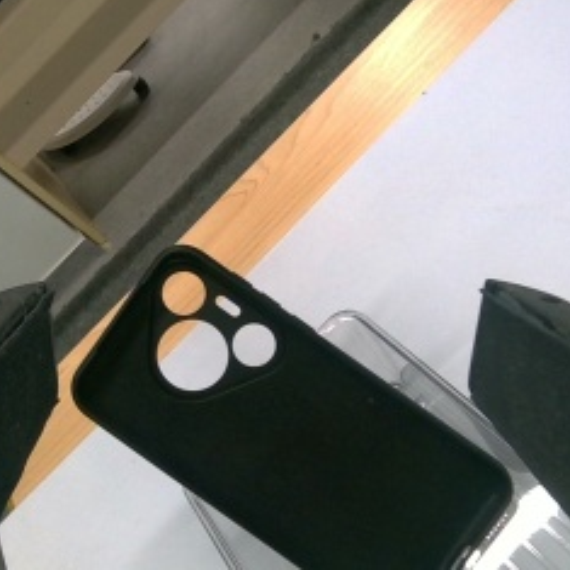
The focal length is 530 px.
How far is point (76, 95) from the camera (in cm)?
127.7
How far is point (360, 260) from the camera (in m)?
0.306
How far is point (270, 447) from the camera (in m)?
0.209
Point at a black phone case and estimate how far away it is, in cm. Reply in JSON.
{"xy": [301, 445], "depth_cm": 20.9}
